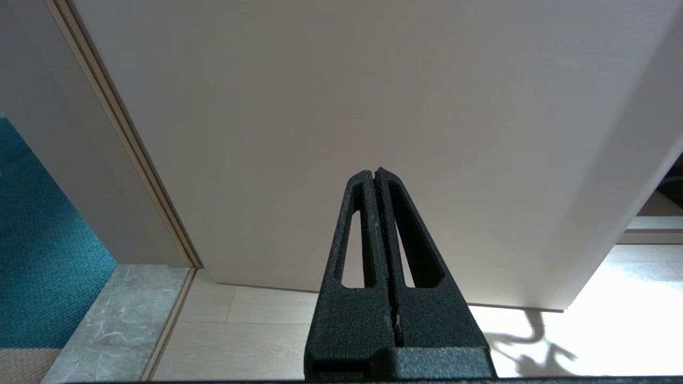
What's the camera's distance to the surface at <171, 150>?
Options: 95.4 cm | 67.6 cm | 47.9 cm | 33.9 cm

67.6 cm

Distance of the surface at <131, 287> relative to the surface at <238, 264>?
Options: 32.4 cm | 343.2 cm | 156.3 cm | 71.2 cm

32.4 cm

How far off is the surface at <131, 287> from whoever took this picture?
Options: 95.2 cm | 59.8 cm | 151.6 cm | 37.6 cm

95.2 cm

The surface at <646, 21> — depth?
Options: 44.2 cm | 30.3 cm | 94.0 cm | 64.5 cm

44.2 cm

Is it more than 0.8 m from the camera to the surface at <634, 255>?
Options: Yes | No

Yes

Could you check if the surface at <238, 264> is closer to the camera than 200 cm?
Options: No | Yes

Yes

